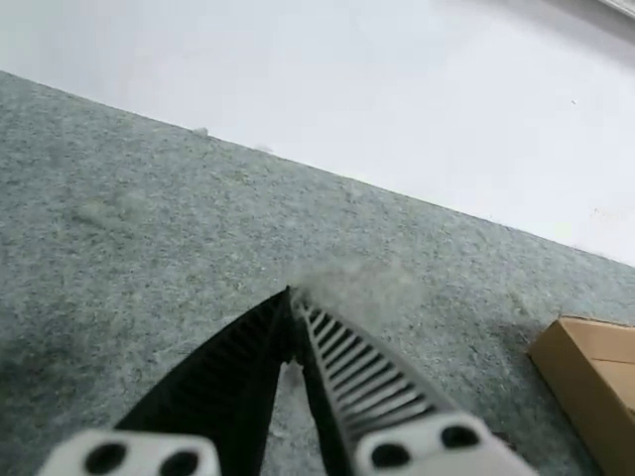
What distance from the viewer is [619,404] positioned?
0.270 m

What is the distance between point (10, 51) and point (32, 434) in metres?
0.335

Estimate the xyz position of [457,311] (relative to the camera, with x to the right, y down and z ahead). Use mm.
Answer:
(110, 59, 353)

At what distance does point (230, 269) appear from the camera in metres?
0.295

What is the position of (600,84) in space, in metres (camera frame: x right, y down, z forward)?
(0.269, -0.145, 0.425)

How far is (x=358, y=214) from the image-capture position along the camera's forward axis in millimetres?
415

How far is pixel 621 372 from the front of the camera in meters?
0.367

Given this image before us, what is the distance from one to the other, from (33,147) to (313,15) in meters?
0.238

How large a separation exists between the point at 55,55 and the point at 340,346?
395 millimetres

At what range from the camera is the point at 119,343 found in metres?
0.224

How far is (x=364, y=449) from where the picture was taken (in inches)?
2.93

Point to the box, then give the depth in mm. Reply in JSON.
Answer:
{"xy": [595, 366], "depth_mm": 292}

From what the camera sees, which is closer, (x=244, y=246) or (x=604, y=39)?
(x=244, y=246)

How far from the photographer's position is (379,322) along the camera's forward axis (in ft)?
1.009

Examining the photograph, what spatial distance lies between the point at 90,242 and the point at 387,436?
0.245 metres

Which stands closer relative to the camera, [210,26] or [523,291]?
[210,26]

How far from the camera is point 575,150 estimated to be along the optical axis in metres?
0.465

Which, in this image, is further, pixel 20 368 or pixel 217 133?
pixel 217 133

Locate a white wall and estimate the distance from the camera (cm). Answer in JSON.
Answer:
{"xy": [398, 88], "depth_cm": 41.4}
